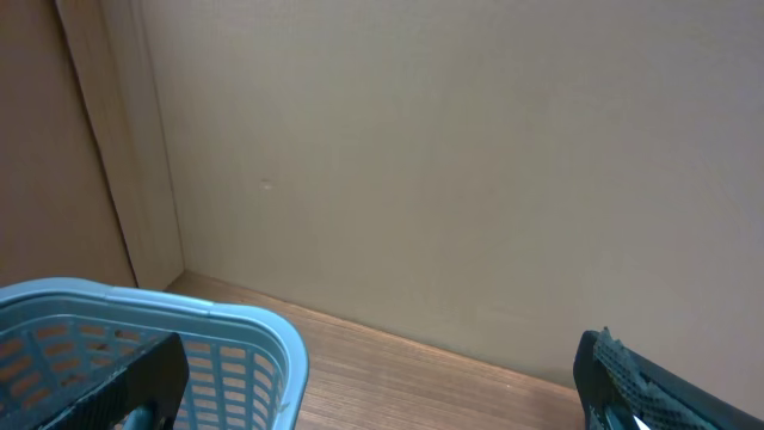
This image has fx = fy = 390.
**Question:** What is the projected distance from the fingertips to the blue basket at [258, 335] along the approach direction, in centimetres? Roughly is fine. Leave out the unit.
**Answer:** 20

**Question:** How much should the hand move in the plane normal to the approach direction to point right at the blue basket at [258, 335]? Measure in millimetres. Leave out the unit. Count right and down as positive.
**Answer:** [-116, 186]

